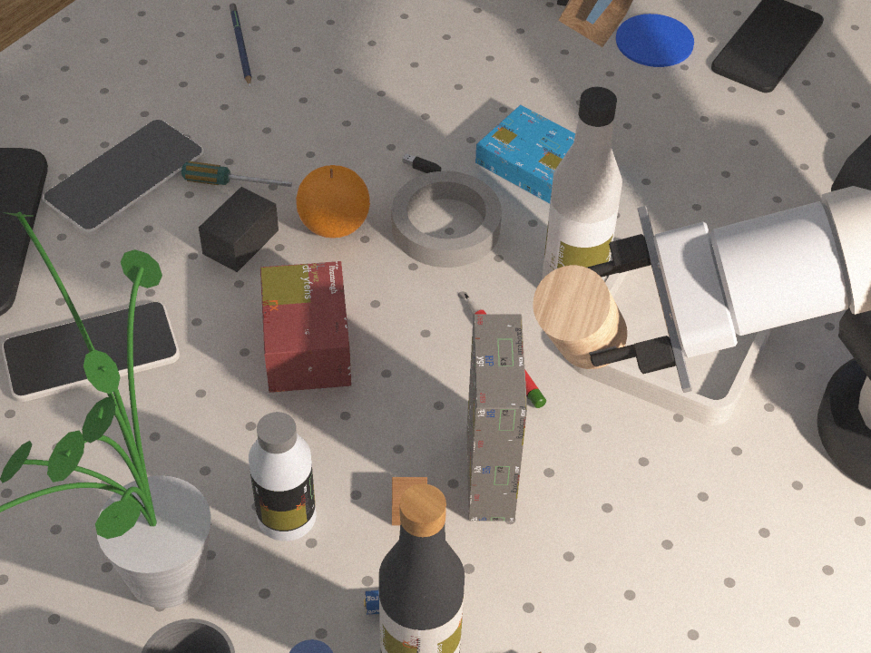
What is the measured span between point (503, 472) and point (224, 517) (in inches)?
9.35

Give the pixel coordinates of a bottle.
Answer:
[282,479]

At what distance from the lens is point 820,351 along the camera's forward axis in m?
1.32

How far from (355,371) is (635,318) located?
263 mm

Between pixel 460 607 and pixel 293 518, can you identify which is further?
pixel 293 518

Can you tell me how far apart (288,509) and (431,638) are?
0.19 m

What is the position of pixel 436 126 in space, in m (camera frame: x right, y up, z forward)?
(0.001, 0.207, 1.504)

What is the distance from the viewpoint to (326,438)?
125.3 cm

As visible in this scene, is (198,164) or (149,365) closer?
(149,365)

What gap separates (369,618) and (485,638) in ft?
0.30

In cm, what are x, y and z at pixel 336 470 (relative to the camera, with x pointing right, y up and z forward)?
(-8.4, -12.2, 123.3)

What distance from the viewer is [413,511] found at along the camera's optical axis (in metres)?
0.94

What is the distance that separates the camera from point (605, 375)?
128.7 centimetres

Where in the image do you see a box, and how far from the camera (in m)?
(495,416), 1.089 m

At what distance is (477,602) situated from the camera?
115.5 centimetres

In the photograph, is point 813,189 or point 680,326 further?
point 813,189

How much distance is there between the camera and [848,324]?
1188 millimetres

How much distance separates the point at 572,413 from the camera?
1.27 m

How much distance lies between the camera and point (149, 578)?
1.09m
